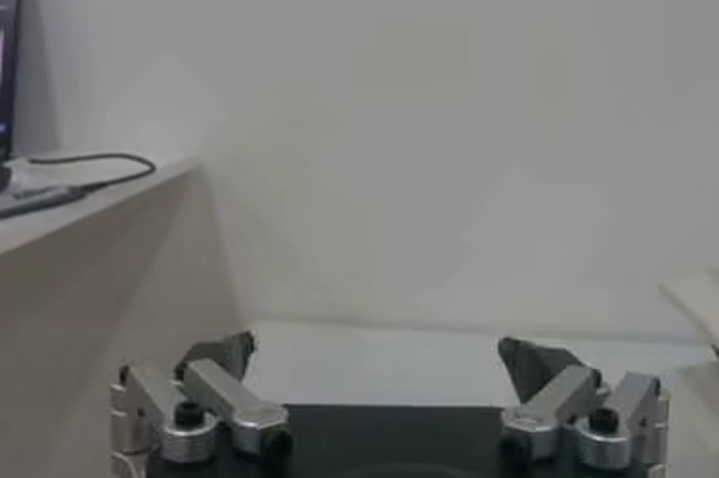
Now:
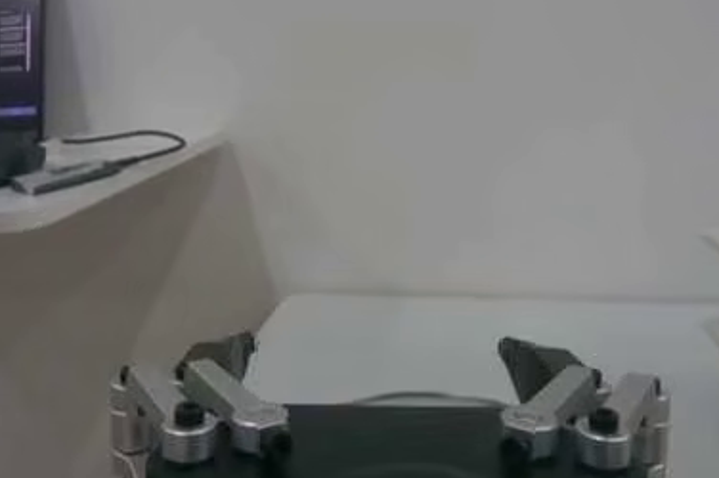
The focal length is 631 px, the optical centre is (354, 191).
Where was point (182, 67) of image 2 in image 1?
[156, 89]
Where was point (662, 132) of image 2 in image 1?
[630, 173]
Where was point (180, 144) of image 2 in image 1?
[150, 169]
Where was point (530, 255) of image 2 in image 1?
[498, 289]
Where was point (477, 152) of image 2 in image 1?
[448, 185]
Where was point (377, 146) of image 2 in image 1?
[349, 175]
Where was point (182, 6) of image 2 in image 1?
[159, 29]
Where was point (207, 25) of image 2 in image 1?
[183, 49]
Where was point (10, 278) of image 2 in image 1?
out of view
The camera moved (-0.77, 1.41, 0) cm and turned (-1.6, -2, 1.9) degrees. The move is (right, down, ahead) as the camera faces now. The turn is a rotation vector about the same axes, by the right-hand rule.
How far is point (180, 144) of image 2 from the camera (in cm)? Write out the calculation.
Match in image 1: (150, 169)
Lens distortion: small
Corrected for the turn = (150, 169) rotated by (1.6, 2, -1.9) degrees = (173, 158)
Disparity in y = 158 - 144 = 14 px
Pixels from centre = 158 - 191 = -33 px
Depth = (focal length × move down - pixels from centre × move ahead) / disparity = (631 × 1.41 - (-33) × 0) / 14 = (889.71 - 0) / 14 = 889.71 / 14 = 63.6 cm
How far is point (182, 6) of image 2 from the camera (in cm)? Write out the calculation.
Match in image 1: (159, 29)
Lens distortion: small
Corrected for the turn = (159, 29) rotated by (1.6, 2, -1.9) degrees = (176, 18)
Disparity in y = 18 - 6 = 12 px
Pixels from centre = 18 - 191 = -173 px
Depth = (focal length × move down - pixels from centre × move ahead) / disparity = (631 × 1.41 - (-173) × 0) / 12 = (889.71 - 0) / 12 = 889.71 / 12 = 74.1 cm
